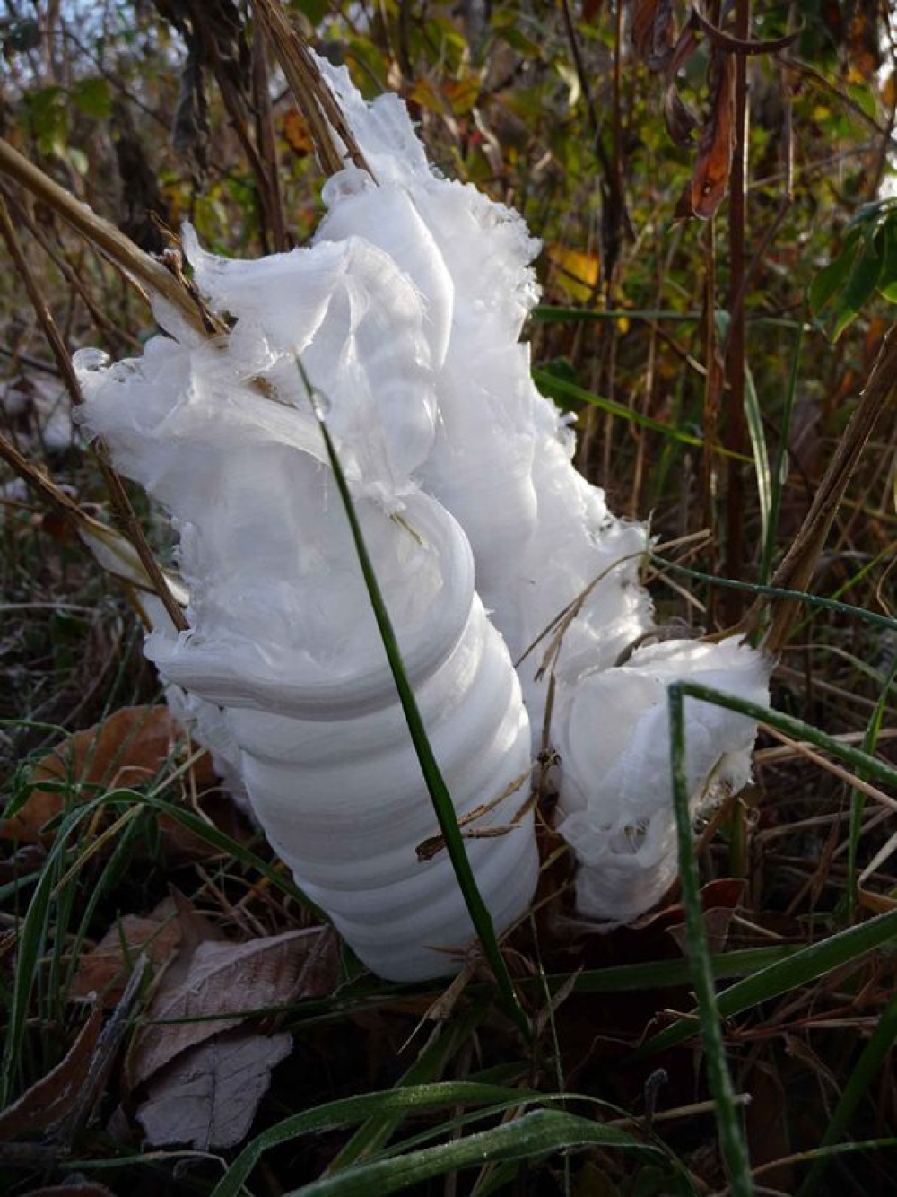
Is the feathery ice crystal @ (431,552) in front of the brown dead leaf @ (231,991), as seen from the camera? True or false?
True.
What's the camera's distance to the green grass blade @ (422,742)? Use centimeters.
23.7 cm, roughly.
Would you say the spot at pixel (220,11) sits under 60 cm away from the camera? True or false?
True.
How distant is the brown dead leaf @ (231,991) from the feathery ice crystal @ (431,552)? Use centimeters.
Roughly 9.5 cm in a straight line.
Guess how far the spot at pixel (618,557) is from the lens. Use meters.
Around 0.314 m.
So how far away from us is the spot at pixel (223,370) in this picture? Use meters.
Its depth is about 0.242 m.
